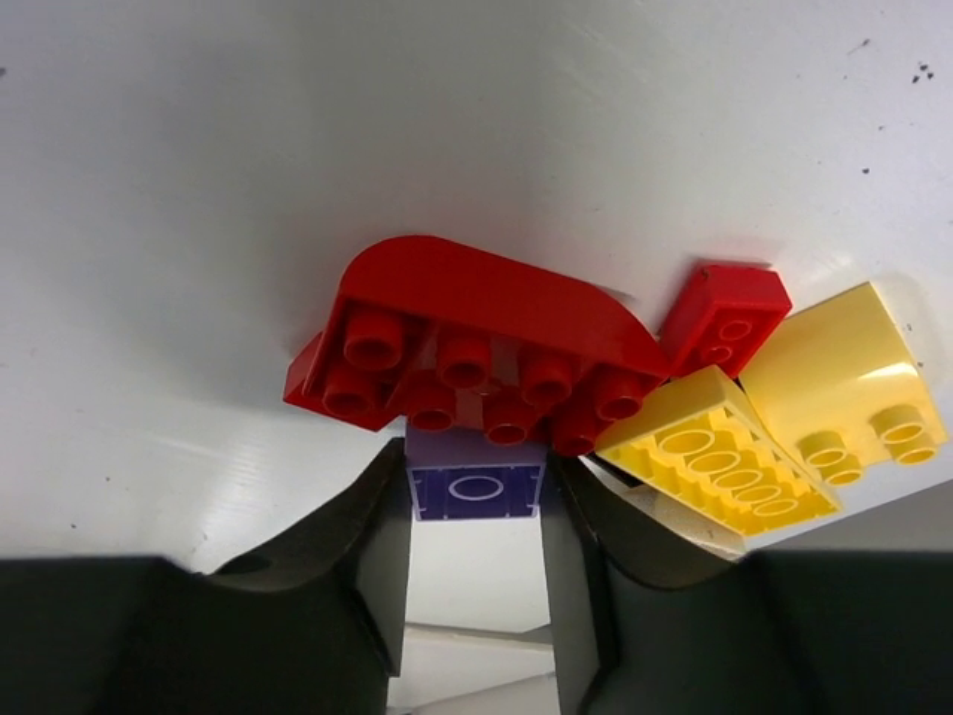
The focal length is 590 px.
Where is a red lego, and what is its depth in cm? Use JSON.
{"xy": [448, 334], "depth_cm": 9.8}
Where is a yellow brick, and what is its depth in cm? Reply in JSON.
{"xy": [836, 388], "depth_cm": 12.2}
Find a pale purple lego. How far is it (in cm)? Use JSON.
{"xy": [465, 477], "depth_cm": 13.3}
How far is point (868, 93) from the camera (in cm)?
8.4
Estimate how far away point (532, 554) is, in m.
0.250
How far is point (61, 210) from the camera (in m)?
0.094
